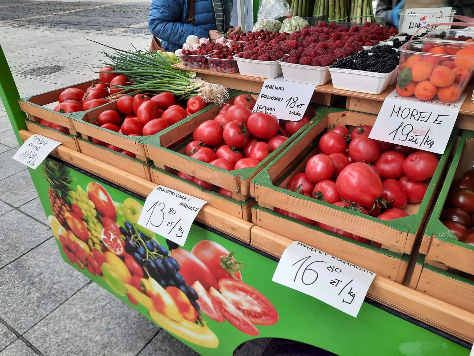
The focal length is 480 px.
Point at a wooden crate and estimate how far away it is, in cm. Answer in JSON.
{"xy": [330, 212], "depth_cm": 87.2}
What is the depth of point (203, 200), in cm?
104.9
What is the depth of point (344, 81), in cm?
111.1
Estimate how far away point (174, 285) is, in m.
1.215
